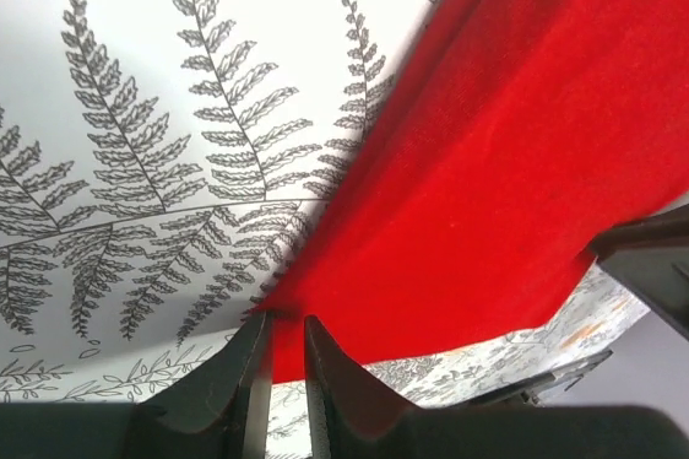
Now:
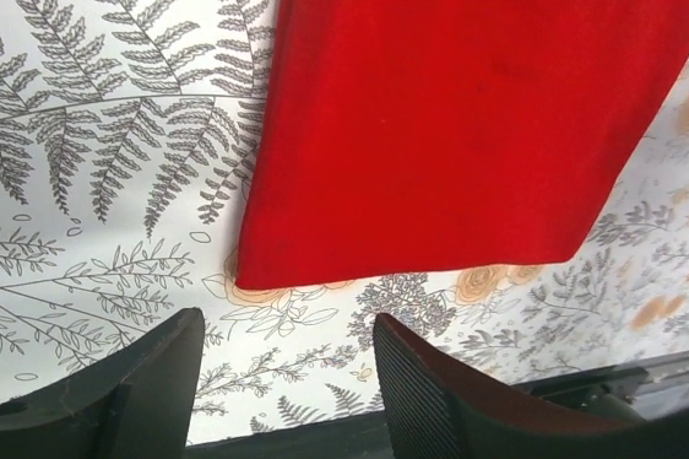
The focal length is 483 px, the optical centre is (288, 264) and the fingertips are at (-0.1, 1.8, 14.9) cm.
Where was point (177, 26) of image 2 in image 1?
[286, 124]
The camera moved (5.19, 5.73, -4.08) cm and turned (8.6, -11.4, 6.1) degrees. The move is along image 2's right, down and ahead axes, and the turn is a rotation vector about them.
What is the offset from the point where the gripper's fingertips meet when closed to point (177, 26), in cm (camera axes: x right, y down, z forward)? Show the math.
Match in image 1: (286, 124)
Lens distortion: small
Corrected for the turn = (286, 124) rotated by (-8.6, 11.4, -6.1) degrees = (371, 194)
Shift in x = 371 − 177 = 194 px
Pixels from centre = 371 − 288 = 83 px
Depth = (focal length × move right − pixels from centre × move ahead) / shift = (483 × 5.19 − 83 × (-4.08)) / 194 = (2506.77 − (-338.64)) / 194 = 2845.41 / 194 = 14.7 cm
Right of the camera = (x − centre x) × depth / focal length = (177 − 288) × 14.7 / 483 = -3.4 cm
Down from the camera = (y − centre y) × depth / focal length = (26 − 264) × 14.7 / 483 = -7.2 cm
Offset = (right, down, depth) − fingertips = (-3.4, -7.2, 14.7) − (-0.1, 1.8, 14.9) = (-3.3, -9.0, -0.2) cm
Would closing now pinch that exact spot? no
